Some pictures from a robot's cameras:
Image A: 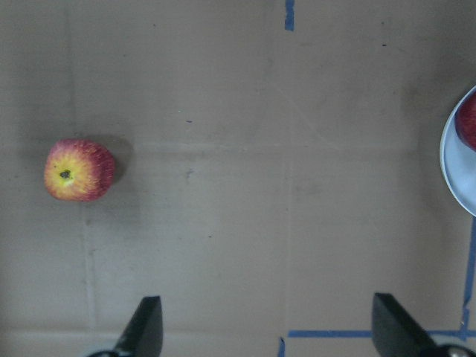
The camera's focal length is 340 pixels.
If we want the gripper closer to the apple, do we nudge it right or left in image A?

Left.

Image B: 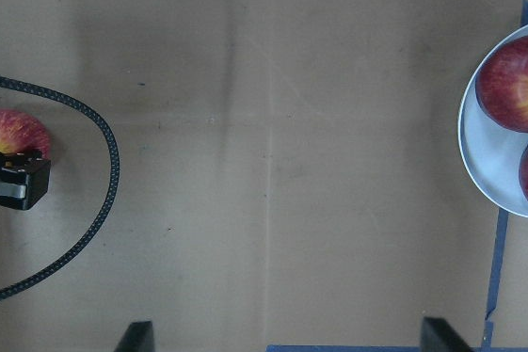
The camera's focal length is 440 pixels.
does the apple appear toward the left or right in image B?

Right.

